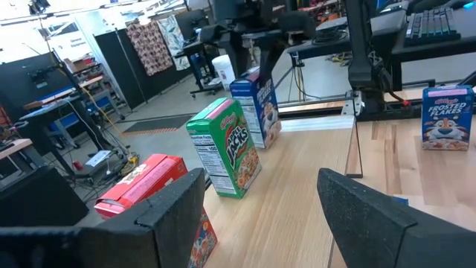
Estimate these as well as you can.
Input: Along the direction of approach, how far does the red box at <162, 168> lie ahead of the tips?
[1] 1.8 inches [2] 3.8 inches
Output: 2
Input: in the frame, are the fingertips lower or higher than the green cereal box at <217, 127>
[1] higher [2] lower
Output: 2
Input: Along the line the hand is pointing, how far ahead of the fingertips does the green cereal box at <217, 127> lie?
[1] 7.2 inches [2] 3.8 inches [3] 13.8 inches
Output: 1
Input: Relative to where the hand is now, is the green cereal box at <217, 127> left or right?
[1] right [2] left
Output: 2
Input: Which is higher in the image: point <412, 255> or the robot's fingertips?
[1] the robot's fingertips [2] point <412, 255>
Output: 1
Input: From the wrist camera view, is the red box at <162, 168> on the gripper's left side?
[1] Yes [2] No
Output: 1
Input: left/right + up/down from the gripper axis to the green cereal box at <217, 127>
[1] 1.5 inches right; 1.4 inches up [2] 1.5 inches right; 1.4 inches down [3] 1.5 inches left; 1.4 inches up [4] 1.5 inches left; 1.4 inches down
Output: 4
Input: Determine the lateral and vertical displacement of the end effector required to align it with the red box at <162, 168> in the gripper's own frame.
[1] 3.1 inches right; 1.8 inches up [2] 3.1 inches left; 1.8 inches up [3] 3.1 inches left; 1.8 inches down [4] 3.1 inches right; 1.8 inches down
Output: 3
